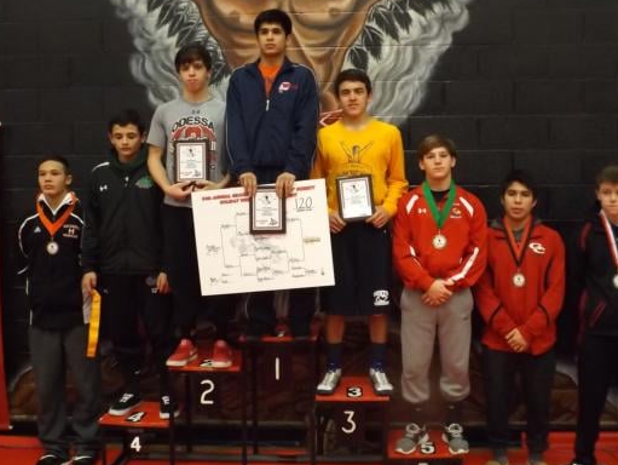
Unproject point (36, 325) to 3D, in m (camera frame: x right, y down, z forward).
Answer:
(-1.44, 0.49, 3.20)

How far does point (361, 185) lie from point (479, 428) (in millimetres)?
1644

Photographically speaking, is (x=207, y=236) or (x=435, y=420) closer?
(x=207, y=236)

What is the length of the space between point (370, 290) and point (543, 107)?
4.87 feet

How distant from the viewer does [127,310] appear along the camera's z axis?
3076mm

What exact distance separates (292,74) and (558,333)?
6.76ft

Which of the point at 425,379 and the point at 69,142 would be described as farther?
the point at 69,142

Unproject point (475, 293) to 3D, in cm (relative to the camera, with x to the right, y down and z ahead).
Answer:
(85, 31, 299)

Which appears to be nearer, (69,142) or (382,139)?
(382,139)

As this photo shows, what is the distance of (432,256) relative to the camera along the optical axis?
2.84m

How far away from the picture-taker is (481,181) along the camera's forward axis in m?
3.31

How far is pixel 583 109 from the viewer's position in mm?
3265

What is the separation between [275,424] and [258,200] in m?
1.44

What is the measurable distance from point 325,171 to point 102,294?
4.43 ft

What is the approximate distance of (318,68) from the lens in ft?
10.9

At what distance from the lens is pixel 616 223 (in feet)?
9.33

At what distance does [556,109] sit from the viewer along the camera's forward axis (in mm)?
3277

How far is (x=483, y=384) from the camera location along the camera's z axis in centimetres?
336

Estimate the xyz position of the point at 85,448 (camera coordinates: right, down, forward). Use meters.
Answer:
(-1.18, 1.14, 3.21)

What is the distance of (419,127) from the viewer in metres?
3.31

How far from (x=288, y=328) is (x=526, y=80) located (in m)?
1.91
